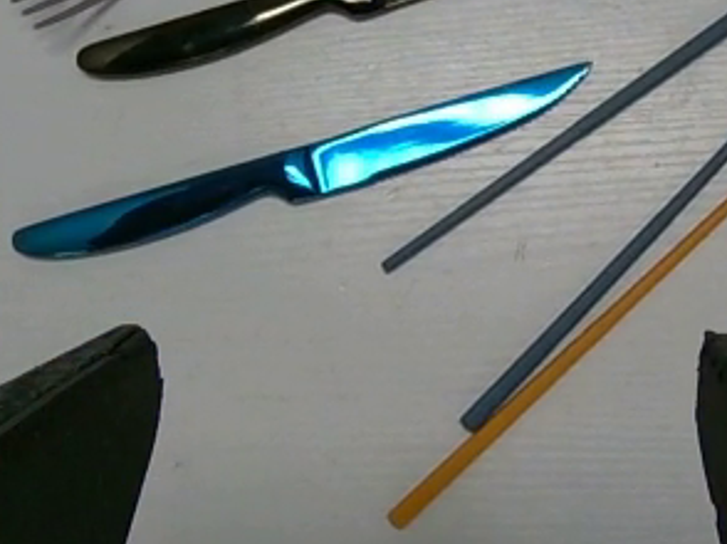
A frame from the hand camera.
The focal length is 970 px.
Compare the depth of the surface at x=122, y=453 and the surface at x=6, y=127. Which is farther?
[A] the surface at x=6, y=127 [B] the surface at x=122, y=453
Answer: A
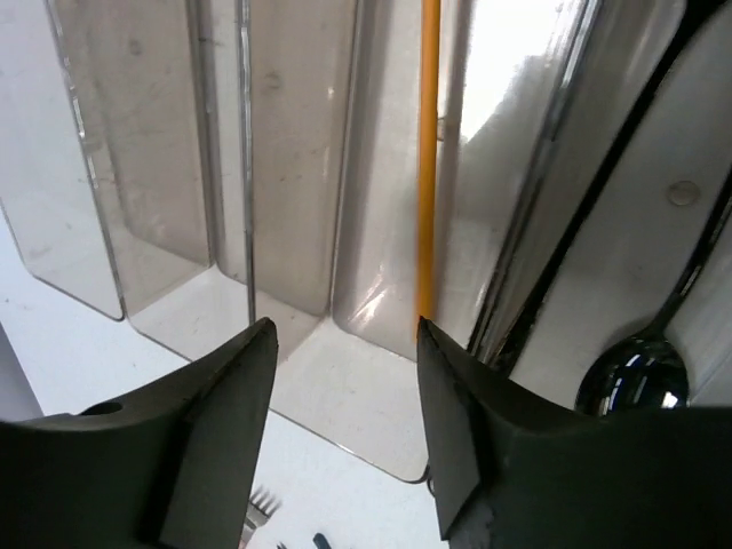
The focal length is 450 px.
Compare the depth of the surface at x=663, y=200 and the surface at x=2, y=408. Which is farther?
[A] the surface at x=2, y=408 [B] the surface at x=663, y=200
Answer: A
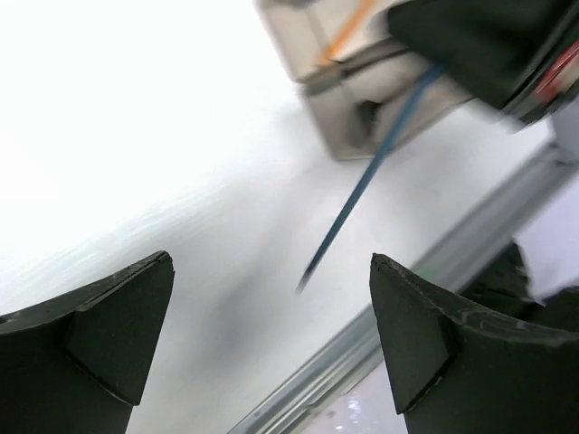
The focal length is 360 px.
Compare the depth of the surface at x=231, y=267 and the surface at x=73, y=135. Which is farther?
[A] the surface at x=73, y=135 [B] the surface at x=231, y=267
Answer: B
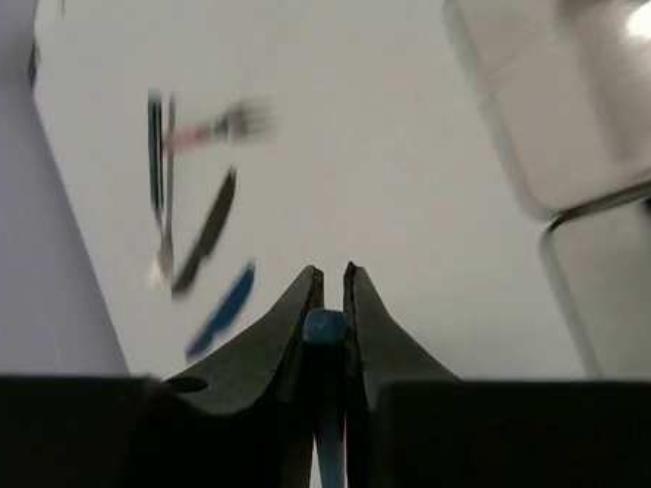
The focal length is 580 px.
Compare the depth of the surface at x=227, y=60 and the surface at x=641, y=32. Which is farther?
[A] the surface at x=227, y=60 [B] the surface at x=641, y=32
Answer: A
